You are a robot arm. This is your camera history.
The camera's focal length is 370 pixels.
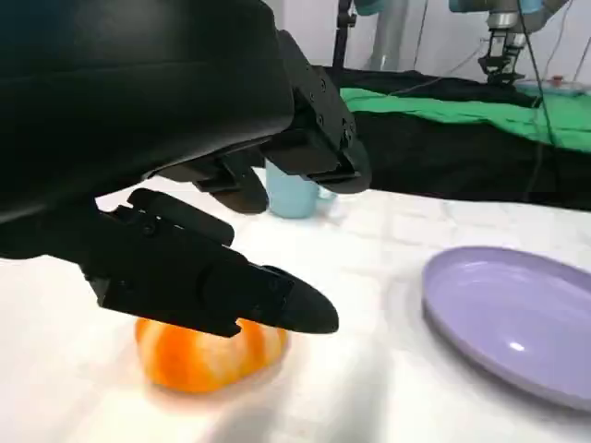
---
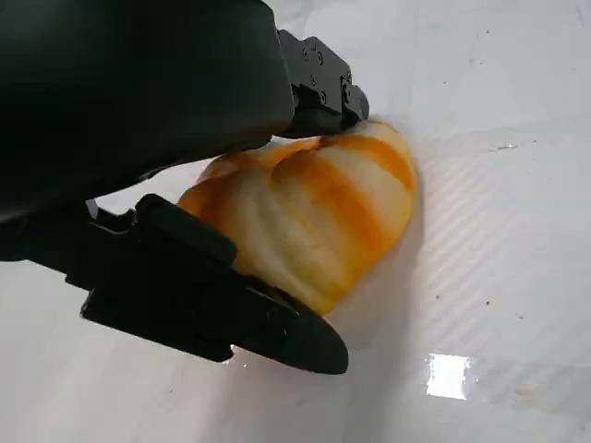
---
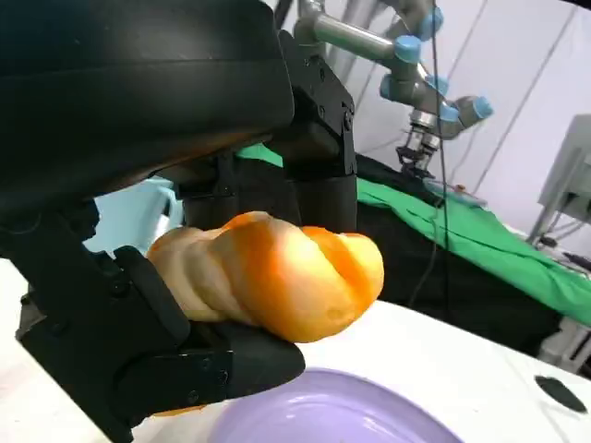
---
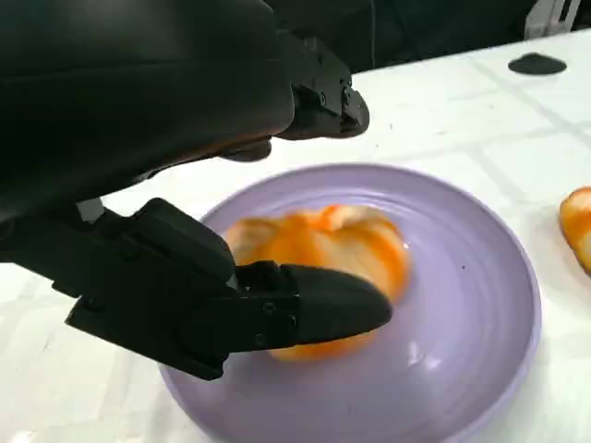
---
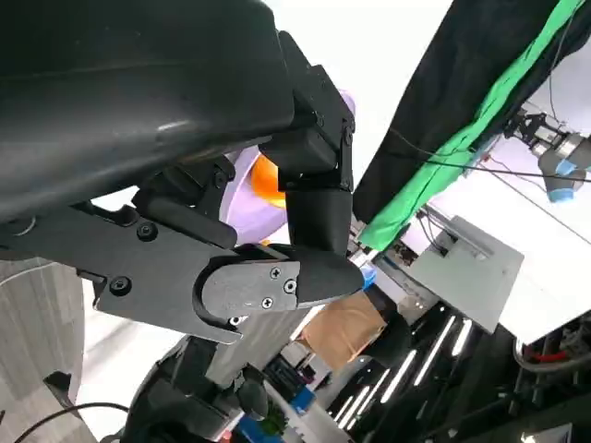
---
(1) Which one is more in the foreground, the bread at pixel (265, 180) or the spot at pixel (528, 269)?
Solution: I'd say the bread at pixel (265, 180).
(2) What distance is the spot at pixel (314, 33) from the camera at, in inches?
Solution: Approximately 11.5in.
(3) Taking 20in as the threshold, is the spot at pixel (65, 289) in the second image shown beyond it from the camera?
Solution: No
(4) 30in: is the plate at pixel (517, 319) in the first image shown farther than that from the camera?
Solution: No
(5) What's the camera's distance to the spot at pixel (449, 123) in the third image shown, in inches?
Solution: 45.2in from the camera.
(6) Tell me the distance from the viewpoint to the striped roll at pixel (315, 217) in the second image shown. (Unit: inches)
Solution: It's roughly 4.8in from the lens.
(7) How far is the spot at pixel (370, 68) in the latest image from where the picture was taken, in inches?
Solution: Approximately 16.8in.
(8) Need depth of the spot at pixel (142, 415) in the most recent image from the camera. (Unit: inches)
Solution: 12.0in from the camera.
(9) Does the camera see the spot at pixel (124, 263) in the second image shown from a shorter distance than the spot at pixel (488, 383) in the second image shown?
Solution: Yes
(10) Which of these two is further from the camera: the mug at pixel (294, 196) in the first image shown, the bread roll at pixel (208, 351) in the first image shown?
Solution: I'd go with the mug.
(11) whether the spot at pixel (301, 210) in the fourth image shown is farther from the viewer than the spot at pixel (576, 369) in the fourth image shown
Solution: Yes
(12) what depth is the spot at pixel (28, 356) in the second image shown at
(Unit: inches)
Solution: Roughly 8.9in from the viewpoint.
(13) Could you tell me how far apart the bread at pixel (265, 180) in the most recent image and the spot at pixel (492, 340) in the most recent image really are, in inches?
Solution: Just about 203.0in.
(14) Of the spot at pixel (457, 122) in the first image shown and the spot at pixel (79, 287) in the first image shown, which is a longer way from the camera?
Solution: The spot at pixel (457, 122) in the first image shown, it's more distant.
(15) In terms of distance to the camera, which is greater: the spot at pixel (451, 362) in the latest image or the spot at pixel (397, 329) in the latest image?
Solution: The spot at pixel (451, 362) in the latest image is farther.
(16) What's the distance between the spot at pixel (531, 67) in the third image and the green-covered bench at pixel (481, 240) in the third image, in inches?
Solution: 56.7in
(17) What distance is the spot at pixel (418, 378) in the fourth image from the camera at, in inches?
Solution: 6.7in, roughly.
